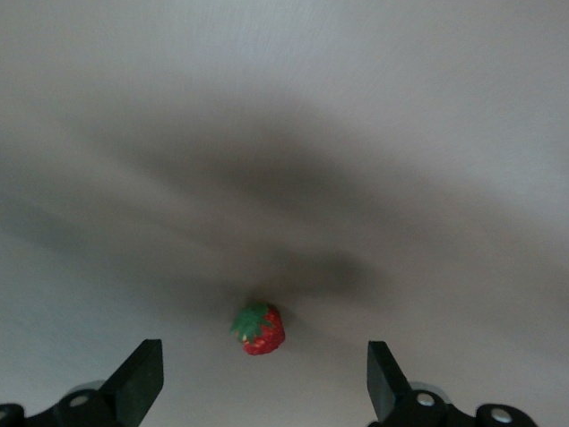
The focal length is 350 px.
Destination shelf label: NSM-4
**Question:** distance the strawberry seen at (259, 328) and the spot at (425, 243)
(Unit: inches) Just the number.
**Answer:** 4.7

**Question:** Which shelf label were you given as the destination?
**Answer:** The destination shelf label is NSM-4.

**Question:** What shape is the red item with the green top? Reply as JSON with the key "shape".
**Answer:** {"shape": "rounded cone"}

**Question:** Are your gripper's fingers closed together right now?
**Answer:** No, they're apart.

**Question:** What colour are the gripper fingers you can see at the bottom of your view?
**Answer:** Black

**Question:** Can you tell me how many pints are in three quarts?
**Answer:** There are six pints in three quarts.

